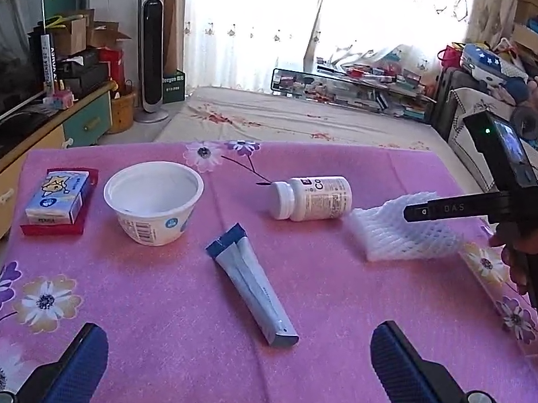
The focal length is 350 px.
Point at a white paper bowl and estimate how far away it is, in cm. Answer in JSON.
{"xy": [153, 199], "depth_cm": 35.4}
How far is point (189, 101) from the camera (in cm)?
216.7
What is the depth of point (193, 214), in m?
0.381
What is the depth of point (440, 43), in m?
2.226
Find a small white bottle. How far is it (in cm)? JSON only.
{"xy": [303, 199], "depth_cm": 35.6}
